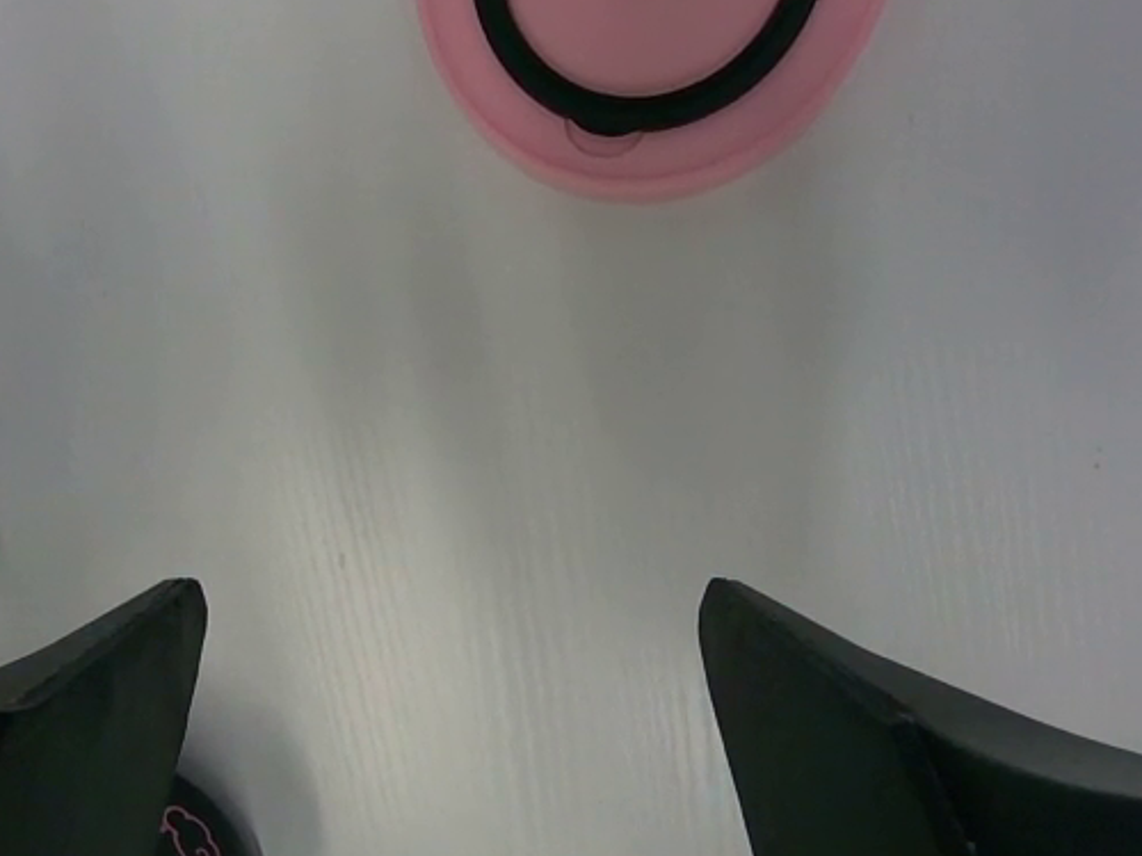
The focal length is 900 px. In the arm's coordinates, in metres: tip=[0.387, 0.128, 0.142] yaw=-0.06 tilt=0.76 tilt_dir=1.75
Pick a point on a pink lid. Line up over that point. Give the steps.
Pink lid: pixel (640, 62)
Going straight down, the gripper lands at: (549, 488)
Error right in the image ~ 0.026 m
Error up in the image ~ 0.116 m
Image right, in the arm's axes = (cos(yaw), sin(yaw)) = (cos(-0.06), sin(-0.06)) = (0.998, -0.060)
Image up, in the arm's axes = (-sin(yaw), cos(yaw)) = (0.060, 0.998)
Move = error right * image right + error up * image up = 0.026 * (0.998, -0.060) + 0.116 * (0.060, 0.998) = (0.033, 0.114) m
Goal = tip + move = (0.387, 0.128) + (0.033, 0.114) = (0.420, 0.242) m
Distance to move = sqrt(0.033**2 + 0.114**2) = 0.119 m
Lined up before the move (within 0.02 m)? 0.119 >= 0.02, so no
